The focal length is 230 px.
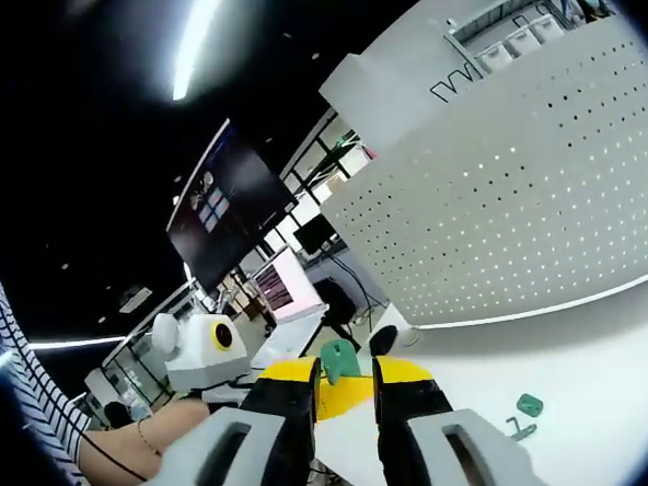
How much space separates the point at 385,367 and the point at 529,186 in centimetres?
28.2

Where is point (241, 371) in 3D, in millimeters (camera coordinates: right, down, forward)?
(-80, 119, 183)

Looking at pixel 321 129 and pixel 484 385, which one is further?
pixel 321 129

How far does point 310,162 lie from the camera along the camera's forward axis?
4.499m

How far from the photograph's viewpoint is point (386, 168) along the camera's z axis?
1.087ft

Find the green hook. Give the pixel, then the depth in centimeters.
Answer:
(339, 361), 14.7 centimeters

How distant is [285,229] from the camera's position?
5.470 meters

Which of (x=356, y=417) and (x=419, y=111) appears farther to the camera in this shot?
(x=419, y=111)

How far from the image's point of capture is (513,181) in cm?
21.1

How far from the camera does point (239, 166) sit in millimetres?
622

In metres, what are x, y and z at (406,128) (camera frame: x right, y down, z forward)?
(0.939, -1.352, 2.355)

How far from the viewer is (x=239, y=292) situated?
4313 mm

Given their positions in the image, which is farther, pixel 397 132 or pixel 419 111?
pixel 397 132

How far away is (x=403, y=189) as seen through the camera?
1.097 ft

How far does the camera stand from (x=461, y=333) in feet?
1.265

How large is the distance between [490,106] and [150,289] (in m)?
5.837

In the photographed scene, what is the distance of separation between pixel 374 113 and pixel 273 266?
2450 millimetres

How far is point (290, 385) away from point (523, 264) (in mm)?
358
